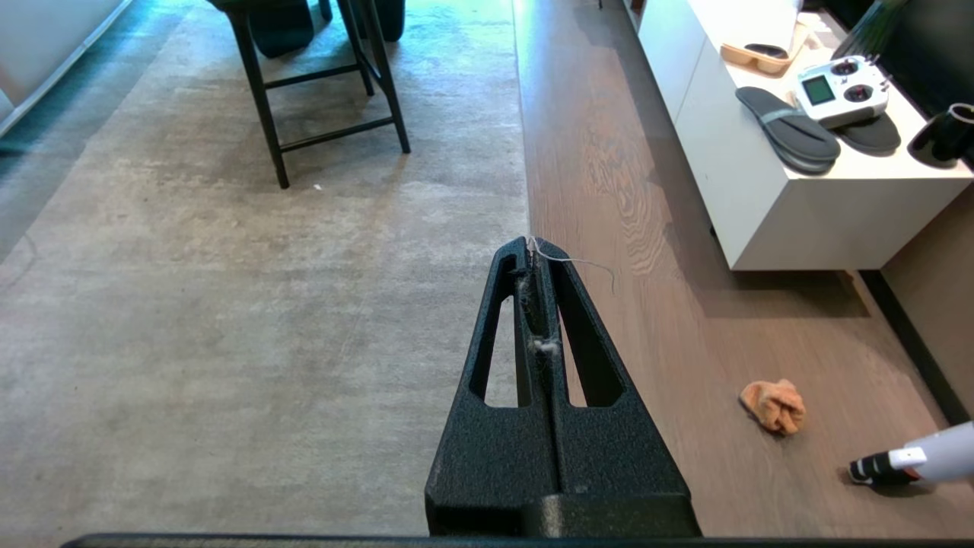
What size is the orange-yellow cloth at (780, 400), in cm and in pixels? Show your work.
True span ≈ 10.1 cm
Edges: (758, 420), (795, 388)
Span in the image = √((795 - 758)² + (420 - 388)²) = 49 px
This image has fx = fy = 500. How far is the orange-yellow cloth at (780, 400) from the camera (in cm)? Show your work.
Depth = focal length · true span / span in the image = 500 · 10.1 / 49 = 103.1 cm
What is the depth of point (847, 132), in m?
1.033
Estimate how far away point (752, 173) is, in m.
1.105
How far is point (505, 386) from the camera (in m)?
1.116
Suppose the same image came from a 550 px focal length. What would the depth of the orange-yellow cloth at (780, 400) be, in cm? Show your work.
Depth = focal length · true span / span in the image = 550 · 10.1 / 49 = 113.4 cm
